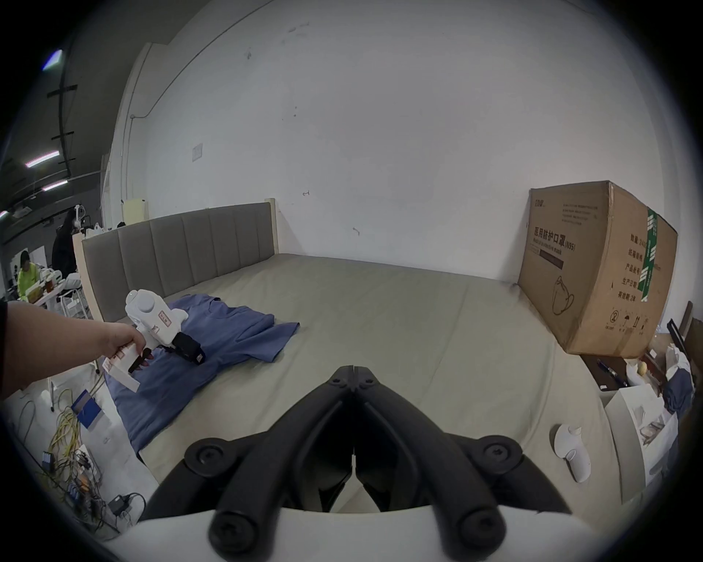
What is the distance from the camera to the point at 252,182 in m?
1.319

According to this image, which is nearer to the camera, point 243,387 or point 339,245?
point 243,387

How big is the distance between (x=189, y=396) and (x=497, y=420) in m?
0.574

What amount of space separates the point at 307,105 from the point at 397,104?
0.572 meters

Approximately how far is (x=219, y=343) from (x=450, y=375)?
0.535 metres

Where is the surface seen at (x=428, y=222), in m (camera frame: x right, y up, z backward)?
(0.391, 0.299, -0.988)

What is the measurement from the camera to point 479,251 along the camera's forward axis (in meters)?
0.927

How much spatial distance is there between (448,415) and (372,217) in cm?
99.6

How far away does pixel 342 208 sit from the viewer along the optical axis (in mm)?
1142

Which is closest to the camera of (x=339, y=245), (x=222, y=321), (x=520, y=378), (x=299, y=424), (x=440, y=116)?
(x=299, y=424)

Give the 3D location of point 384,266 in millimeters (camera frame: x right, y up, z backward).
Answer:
(172, 75, -1076)

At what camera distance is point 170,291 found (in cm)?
71.2

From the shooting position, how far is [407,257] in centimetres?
109.4

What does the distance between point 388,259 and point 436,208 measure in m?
0.380

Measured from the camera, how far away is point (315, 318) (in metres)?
0.593

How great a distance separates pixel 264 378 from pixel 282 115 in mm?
1509

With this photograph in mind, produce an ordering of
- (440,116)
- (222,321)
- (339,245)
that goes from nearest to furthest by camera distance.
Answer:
(222,321) < (440,116) < (339,245)

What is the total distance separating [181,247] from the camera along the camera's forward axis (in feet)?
2.438

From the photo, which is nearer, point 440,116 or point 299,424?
point 299,424

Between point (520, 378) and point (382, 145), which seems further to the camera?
point (382, 145)

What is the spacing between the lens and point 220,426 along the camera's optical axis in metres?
0.248

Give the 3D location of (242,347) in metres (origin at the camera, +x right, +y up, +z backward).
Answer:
(-0.253, -0.154, -0.427)

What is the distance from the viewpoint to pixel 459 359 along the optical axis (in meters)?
0.413
